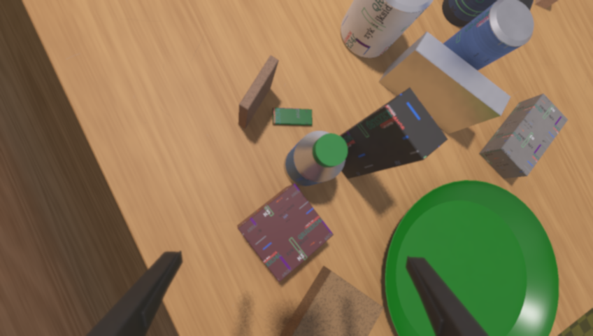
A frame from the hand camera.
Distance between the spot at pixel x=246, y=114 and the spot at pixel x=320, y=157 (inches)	3.9
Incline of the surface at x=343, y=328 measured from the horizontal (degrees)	0
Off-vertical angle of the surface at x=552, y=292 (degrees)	42
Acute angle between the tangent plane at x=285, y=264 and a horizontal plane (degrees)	0
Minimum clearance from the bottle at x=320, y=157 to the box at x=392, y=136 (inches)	0.4
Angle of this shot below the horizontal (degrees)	77
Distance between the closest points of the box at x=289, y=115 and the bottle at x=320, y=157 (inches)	1.0
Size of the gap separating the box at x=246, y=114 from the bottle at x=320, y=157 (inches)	2.4
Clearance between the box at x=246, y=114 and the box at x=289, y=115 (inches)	0.6
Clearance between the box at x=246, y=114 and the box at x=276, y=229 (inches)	3.4
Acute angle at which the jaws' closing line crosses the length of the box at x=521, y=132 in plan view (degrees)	48
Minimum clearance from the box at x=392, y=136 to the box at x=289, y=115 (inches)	1.2
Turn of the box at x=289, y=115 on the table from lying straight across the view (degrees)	1
